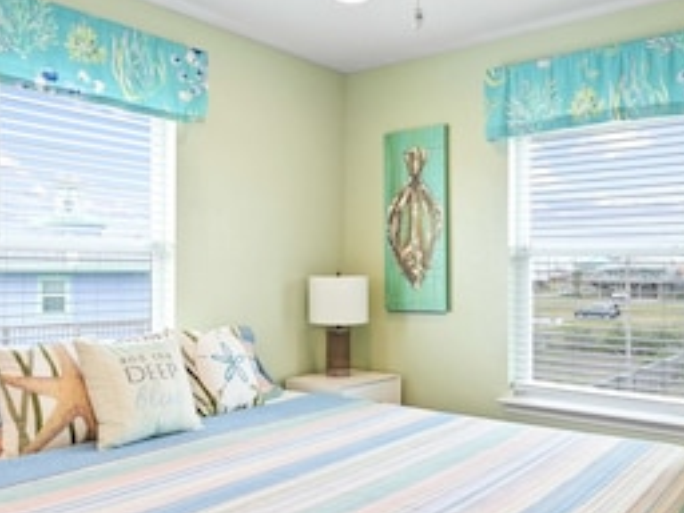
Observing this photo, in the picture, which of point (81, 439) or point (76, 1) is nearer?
point (81, 439)

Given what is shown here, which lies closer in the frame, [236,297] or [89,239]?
[89,239]

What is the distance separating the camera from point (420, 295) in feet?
13.3

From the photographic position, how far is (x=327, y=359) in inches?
167

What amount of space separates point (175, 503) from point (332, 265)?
2630 mm

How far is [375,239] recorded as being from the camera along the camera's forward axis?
14.1 ft

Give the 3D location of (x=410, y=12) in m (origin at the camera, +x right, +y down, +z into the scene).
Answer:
(0.35, -1.22, 3.43)

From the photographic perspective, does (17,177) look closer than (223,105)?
Yes

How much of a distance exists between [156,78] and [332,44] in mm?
1098

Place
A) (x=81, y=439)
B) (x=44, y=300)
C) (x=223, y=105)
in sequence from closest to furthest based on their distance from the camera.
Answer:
(x=81, y=439), (x=44, y=300), (x=223, y=105)

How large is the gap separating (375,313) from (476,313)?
71 cm

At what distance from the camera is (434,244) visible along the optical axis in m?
4.00

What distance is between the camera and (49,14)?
290cm

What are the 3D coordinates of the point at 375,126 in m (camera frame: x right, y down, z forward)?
(0.22, -0.81, 4.32)

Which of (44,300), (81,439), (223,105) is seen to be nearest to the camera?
(81,439)

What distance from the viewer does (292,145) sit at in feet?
13.5

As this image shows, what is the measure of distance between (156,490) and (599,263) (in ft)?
7.99

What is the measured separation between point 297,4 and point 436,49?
99cm

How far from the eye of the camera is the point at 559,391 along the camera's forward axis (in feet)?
11.8

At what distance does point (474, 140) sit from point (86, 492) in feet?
8.98

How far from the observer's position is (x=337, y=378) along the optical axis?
4009mm

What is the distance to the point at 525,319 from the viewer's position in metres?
3.72

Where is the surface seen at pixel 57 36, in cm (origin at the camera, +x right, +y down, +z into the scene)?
(-117, -91, 293)
